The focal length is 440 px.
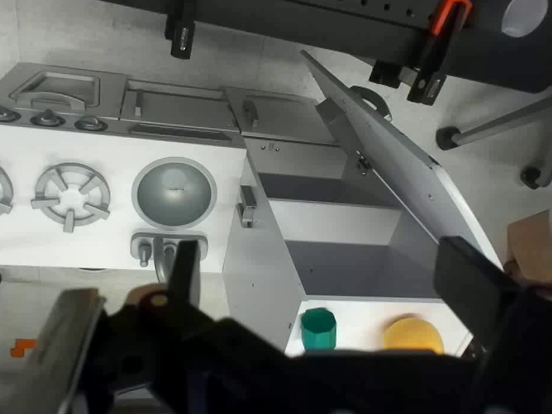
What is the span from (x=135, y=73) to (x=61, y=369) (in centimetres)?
121.2

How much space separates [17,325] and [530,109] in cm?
187.3

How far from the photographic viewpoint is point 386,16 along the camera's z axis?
0.48 m

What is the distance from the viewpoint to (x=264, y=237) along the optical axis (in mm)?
715

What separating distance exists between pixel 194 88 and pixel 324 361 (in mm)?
1159

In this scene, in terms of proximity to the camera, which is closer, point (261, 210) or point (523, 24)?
point (523, 24)

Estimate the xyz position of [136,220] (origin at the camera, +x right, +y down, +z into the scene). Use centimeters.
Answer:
(-28.6, 2.8, 87.4)

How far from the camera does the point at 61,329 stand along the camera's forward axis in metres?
0.09

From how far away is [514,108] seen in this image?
1517 mm

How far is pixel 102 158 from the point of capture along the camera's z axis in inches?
31.19

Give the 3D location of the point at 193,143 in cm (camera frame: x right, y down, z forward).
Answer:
(-15.8, -12.2, 82.4)

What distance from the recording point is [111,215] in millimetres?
856

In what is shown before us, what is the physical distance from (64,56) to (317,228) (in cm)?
84.2

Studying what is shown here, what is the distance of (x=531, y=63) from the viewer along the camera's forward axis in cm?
57.1

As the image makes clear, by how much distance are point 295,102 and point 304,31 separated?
745 mm

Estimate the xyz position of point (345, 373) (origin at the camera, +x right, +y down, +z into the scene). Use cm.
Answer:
(1.3, 3.2, 8.5)

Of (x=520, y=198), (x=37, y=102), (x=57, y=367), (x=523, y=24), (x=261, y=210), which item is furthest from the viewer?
(x=520, y=198)

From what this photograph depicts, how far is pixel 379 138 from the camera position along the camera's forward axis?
600 millimetres

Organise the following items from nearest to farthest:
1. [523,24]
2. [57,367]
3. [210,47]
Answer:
[57,367] → [523,24] → [210,47]

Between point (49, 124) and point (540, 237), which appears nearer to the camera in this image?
point (49, 124)

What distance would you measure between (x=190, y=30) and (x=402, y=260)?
511 mm

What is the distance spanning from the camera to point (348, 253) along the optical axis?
0.76 metres

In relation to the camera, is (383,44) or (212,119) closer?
(383,44)
